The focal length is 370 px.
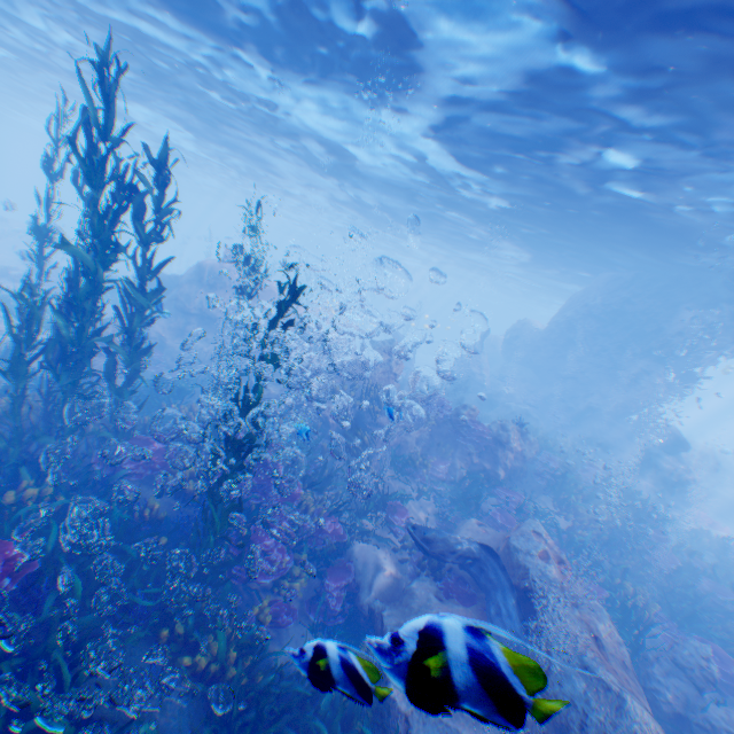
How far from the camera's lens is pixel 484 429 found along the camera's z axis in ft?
45.2

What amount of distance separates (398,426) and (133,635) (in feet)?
32.6

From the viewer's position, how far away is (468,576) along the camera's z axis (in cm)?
917

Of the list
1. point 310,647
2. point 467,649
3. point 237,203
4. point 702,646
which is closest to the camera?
point 467,649

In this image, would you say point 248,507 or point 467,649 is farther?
point 248,507

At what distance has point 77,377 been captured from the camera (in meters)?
7.93

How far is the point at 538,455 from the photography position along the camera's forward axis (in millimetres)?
16062

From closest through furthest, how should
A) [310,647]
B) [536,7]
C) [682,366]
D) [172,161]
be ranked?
[310,647] < [536,7] < [682,366] < [172,161]

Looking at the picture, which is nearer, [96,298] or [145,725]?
[145,725]

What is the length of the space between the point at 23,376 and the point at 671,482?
29.0 meters

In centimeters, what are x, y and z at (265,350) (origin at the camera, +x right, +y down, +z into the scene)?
(-165, -27, 597)

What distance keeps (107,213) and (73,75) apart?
22879 millimetres

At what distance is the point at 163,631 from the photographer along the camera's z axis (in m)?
5.77

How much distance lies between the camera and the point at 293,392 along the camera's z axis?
14.5 m

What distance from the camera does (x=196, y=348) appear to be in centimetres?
1889

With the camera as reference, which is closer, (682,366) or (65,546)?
(65,546)

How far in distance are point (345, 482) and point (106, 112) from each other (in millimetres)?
10354

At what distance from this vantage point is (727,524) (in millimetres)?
24781

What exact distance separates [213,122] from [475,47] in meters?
17.9

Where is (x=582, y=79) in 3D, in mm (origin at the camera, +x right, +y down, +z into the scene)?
(5223, -6978, 8914)

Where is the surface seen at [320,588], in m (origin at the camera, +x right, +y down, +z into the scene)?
(-1.08, 5.18, 8.57)

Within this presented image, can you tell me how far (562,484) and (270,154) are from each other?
24.9 meters

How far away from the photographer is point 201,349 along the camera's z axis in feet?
62.1
